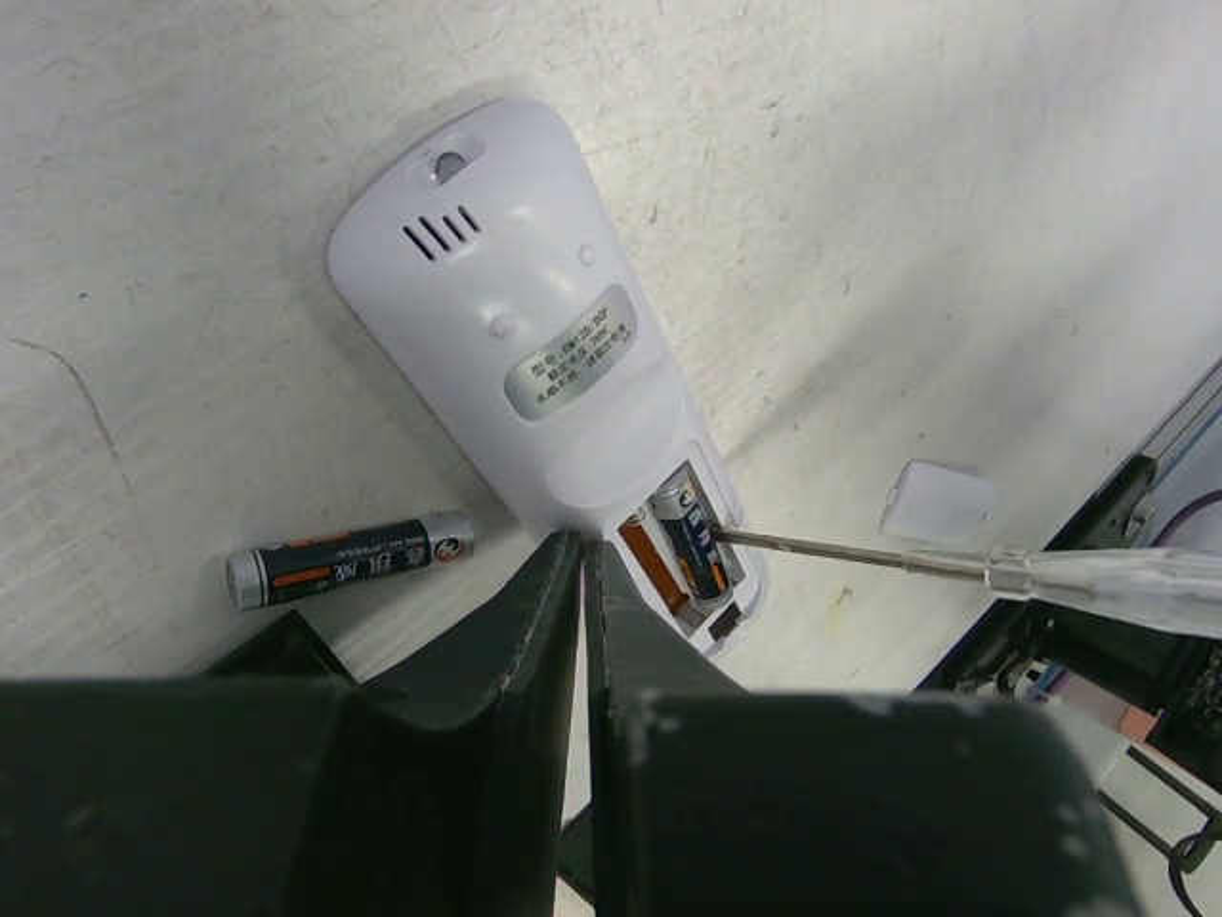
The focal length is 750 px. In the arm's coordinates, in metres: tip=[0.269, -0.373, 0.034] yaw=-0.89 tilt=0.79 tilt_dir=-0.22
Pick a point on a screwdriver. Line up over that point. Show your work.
Screwdriver: at (1152, 587)
Where the gripper would land: (533, 519)
Offset right in the image: about 0.055 m
Offset up in the image: about 0.012 m (as if seen from straight overhead; perspective puts the point's pixel below the landing spot)
Image right, in the arm's axes = (cos(yaw), sin(yaw)) = (cos(-0.89), sin(-0.89)) = (0.629, -0.777)
Image up, in the arm's axes = (-sin(yaw), cos(yaw)) = (0.777, 0.629)
Move = offset right * image right + offset up * image up = 0.055 * (0.629, -0.777) + 0.012 * (0.777, 0.629) = (0.044, -0.035) m
Target = tip + move = (0.269, -0.373) + (0.044, -0.035) = (0.313, -0.408) m
Length of the move = sqrt(0.044^2 + (-0.035)^2) = 0.056 m
Lined up before the move (within 0.02 m)? 0.056 >= 0.02, so no
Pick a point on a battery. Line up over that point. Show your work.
Battery: at (273, 574)
Where the gripper would land: (533, 519)
Offset right in the image: about -0.054 m
Offset up in the image: about 0.011 m (as if seen from straight overhead; perspective puts the point's pixel below the landing spot)
Image right, in the arm's axes = (cos(yaw), sin(yaw)) = (cos(-0.89), sin(-0.89)) = (0.629, -0.777)
Image up, in the arm's axes = (-sin(yaw), cos(yaw)) = (0.777, 0.629)
Move = offset right * image right + offset up * image up = -0.054 * (0.629, -0.777) + 0.011 * (0.777, 0.629) = (-0.025, 0.049) m
Target = tip + move = (0.269, -0.373) + (-0.025, 0.049) = (0.244, -0.324) m
Length of the move = sqrt((-0.025)^2 + 0.049^2) = 0.055 m
Lined up before the move (within 0.02 m)? 0.055 >= 0.02, so no
